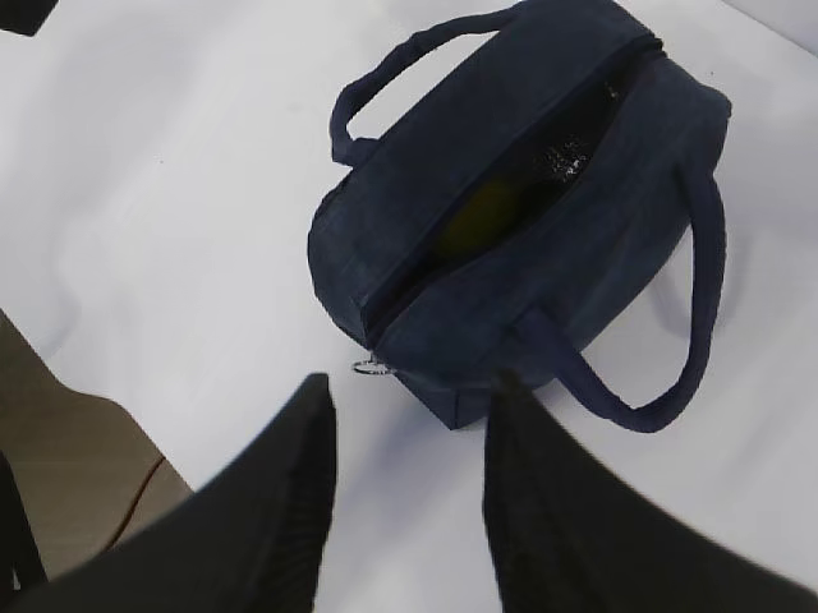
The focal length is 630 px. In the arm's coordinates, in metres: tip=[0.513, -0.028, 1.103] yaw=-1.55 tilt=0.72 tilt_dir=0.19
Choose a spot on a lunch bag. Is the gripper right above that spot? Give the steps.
Lunch bag: at (487, 235)
Going straight down, the gripper lands at: (467, 450)
Gap right in the picture ≈ 0.020 m
Gap up in the picture ≈ 0.096 m
Picture right, in the arm's axes = (cos(yaw), sin(yaw)) = (cos(-1.55), sin(-1.55)) = (0.021, -1.000)
Picture up, in the arm's axes = (-sin(yaw), cos(yaw)) = (1.000, 0.021)
Move = gap right * picture right + gap up * picture up = 0.020 * (0.021, -1.000) + 0.096 * (1.000, 0.021) = (0.096, -0.018) m
Target = tip + move = (0.513, -0.028) + (0.096, -0.018) = (0.609, -0.046) m
Distance to move = sqrt(0.096^2 + (-0.018)^2) = 0.098 m
Lined up (within 0.02 m)? 0.098 >= 0.02, so no
